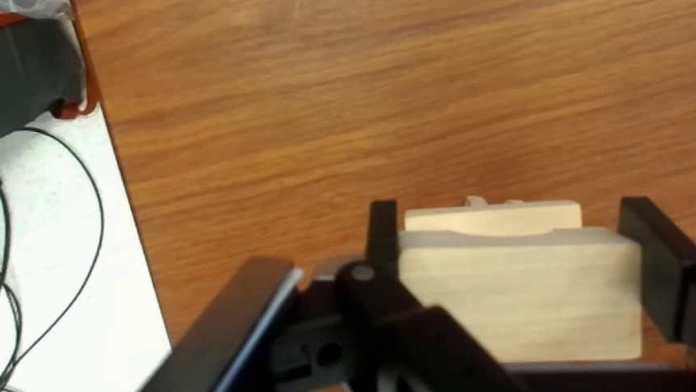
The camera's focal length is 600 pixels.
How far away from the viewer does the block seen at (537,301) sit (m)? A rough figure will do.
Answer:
0.15m
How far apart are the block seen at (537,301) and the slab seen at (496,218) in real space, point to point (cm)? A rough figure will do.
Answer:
3cm
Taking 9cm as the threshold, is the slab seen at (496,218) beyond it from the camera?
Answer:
yep
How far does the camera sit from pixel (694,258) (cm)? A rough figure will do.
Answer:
12cm
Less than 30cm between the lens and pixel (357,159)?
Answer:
yep
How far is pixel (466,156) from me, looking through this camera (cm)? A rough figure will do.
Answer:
25cm
